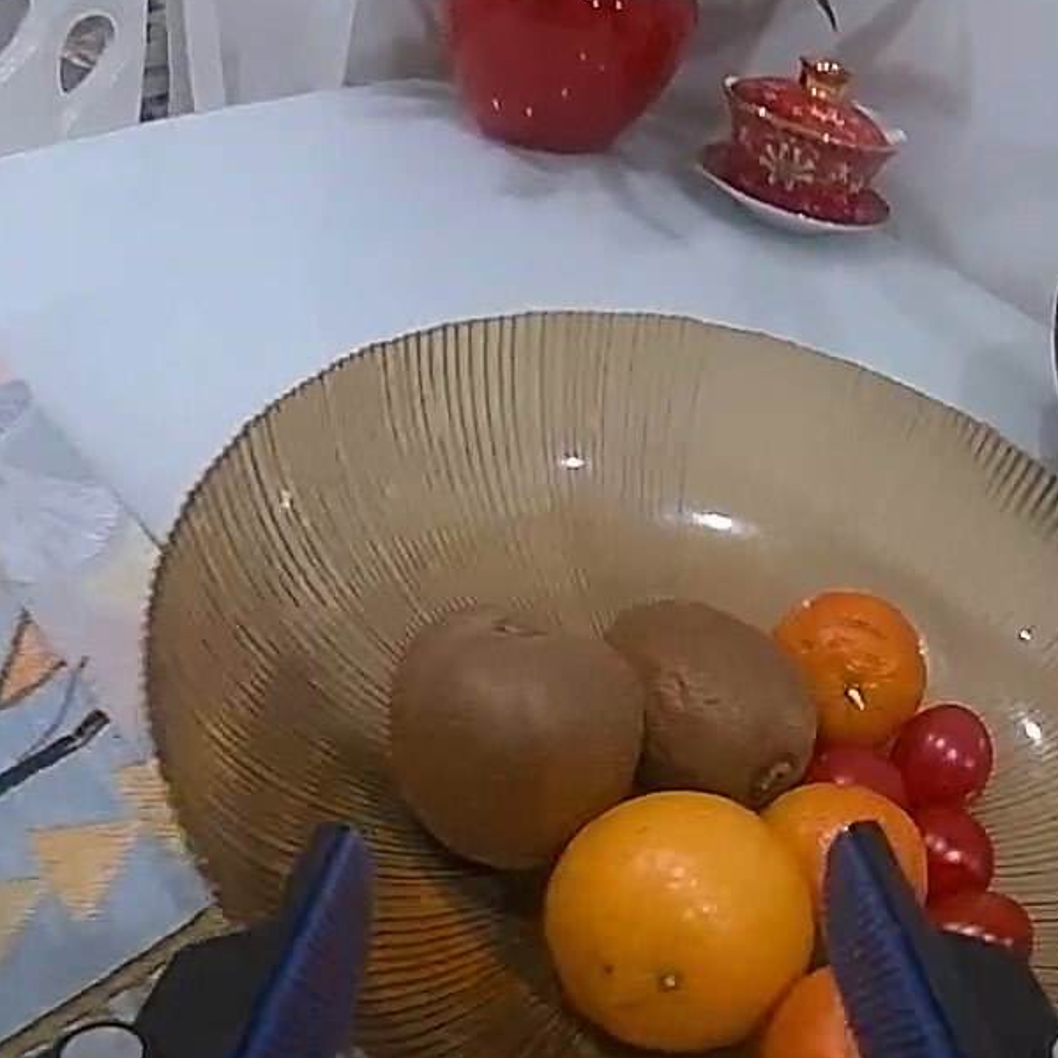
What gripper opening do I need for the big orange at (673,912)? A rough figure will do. 2 in.
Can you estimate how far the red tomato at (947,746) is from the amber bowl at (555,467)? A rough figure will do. 5 in.
